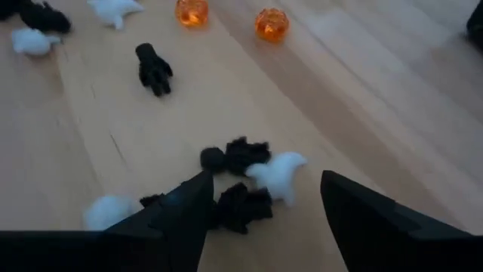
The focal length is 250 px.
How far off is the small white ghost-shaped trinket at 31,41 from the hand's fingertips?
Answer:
6.4 inches, roughly.
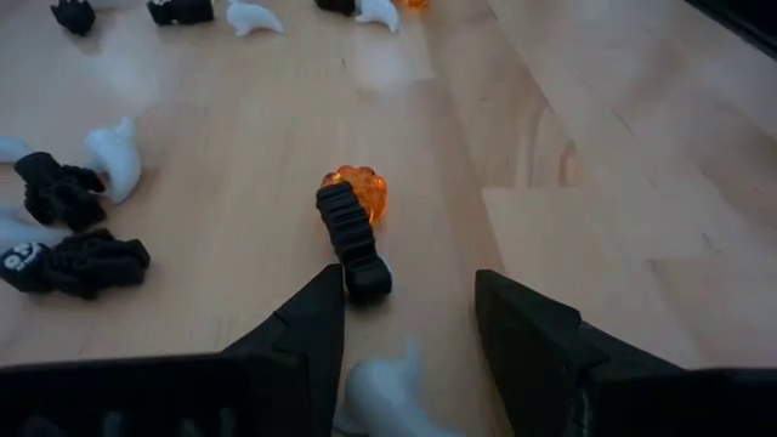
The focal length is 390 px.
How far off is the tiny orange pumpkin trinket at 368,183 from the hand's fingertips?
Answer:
1.4 inches, roughly.
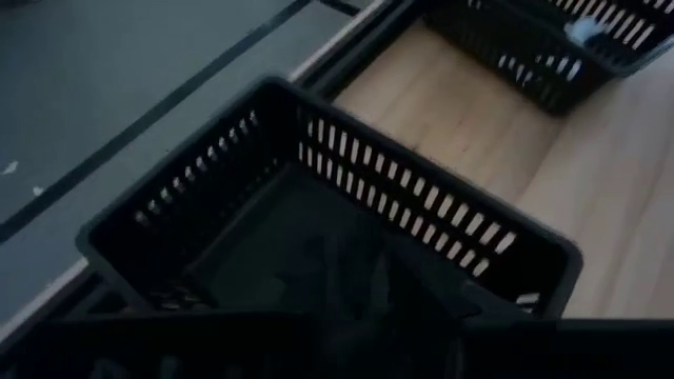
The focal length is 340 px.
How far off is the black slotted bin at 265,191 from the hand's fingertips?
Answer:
4.0 inches, roughly.
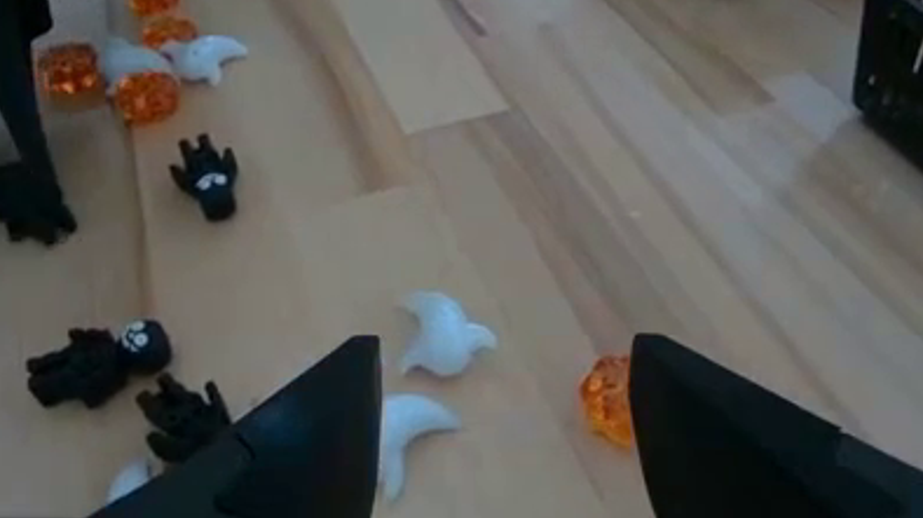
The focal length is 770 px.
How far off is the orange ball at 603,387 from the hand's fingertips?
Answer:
3.7 inches, roughly.
